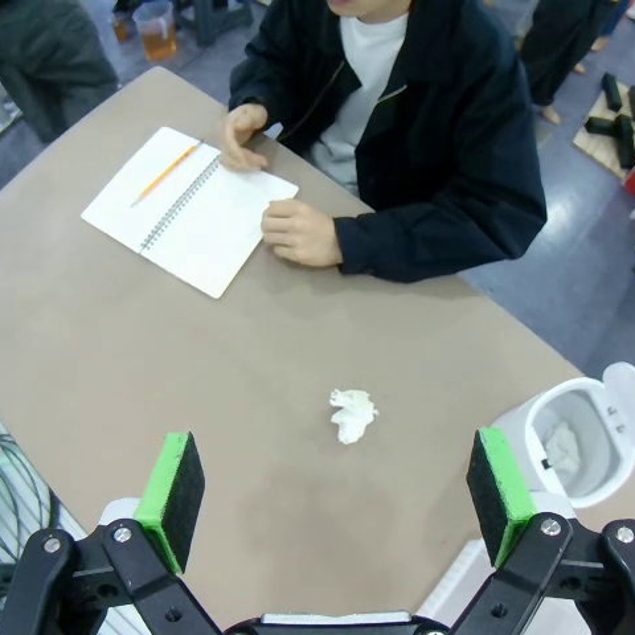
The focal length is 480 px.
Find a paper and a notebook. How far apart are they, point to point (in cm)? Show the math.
Paper: at (357, 413), depth ≈ 58.0 cm
Notebook: at (196, 225), depth ≈ 65.3 cm
Gap across the image ≈ 34.6 cm
Depth gap = 65.3 − 58.0 = 7.3 cm
Straight-line distance = √(gap across the image² + depth gap²) = √(34.6² + 7.3²) = 35.4 cm
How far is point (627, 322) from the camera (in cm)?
173.0
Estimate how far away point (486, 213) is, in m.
0.61
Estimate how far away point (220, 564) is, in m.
0.51
